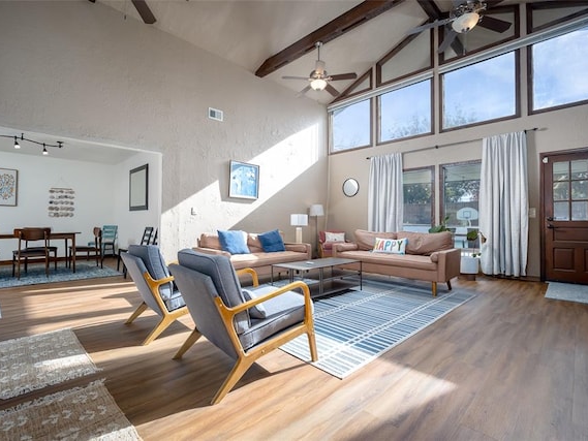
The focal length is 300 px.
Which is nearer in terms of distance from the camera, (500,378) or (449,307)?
(500,378)

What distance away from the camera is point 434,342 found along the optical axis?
2.50 m

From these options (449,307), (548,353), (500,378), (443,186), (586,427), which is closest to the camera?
(586,427)

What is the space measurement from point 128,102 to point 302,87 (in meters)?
3.95

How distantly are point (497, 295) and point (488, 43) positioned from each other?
455 cm

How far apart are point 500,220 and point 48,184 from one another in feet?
31.8

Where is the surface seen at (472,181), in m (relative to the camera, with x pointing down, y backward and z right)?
(-0.75, -5.78, 3.39)

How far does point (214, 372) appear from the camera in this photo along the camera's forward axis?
1.96 meters

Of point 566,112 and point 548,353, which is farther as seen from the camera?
point 566,112

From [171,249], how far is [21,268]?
134 inches

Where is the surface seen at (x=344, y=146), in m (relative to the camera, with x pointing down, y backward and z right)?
(-1.90, -7.66, 1.28)

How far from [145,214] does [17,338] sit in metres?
3.99

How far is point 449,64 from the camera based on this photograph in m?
5.95

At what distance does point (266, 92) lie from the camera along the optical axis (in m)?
6.46

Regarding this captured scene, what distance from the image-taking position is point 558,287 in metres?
4.52

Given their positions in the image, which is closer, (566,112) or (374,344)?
(374,344)

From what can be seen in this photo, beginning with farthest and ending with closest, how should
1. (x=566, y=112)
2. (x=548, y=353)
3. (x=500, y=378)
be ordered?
(x=566, y=112), (x=548, y=353), (x=500, y=378)

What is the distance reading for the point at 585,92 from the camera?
15.5ft

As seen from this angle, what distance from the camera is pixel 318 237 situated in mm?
7319

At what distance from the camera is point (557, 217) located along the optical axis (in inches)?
194

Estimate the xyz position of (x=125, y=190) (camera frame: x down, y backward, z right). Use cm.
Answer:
(-73, -713, -410)

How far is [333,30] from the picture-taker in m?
5.28

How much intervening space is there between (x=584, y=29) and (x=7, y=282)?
954 centimetres
